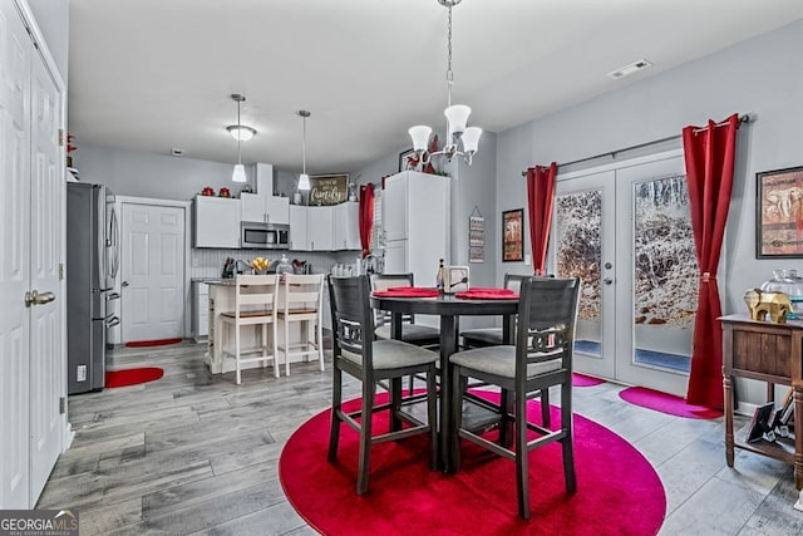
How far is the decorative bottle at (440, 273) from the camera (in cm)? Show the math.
Edges: (440, 258), (440, 292)
True span: about 20.7 cm
Span in pixels = 292 - 258 = 34 px
Focal length: about 410 px
Depth = focal length * true span / span in pixels = 410 * 20.7 / 34 = 249.6 cm
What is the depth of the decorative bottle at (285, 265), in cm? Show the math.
Edges: (281, 256), (293, 273)
True span: about 27.6 cm
Span in pixels = sqrt((293 - 281)^2 + (273 - 256)^2) = 21 px
Depth = focal length * true span / span in pixels = 410 * 27.6 / 21 = 538.9 cm
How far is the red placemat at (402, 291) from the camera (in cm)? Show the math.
Edges: (373, 292), (439, 292)
True span: about 38.3 cm
Span in pixels = 439 - 373 = 66 px
Depth = focal length * true span / span in pixels = 410 * 38.3 / 66 = 237.9 cm
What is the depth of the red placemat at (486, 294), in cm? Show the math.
Edges: (455, 293), (518, 294)
True span: about 34.7 cm
Span in pixels = sqrt((518 - 455)^2 + (294 - 293)^2) = 63 px
Depth = focal length * true span / span in pixels = 410 * 34.7 / 63 = 225.8 cm
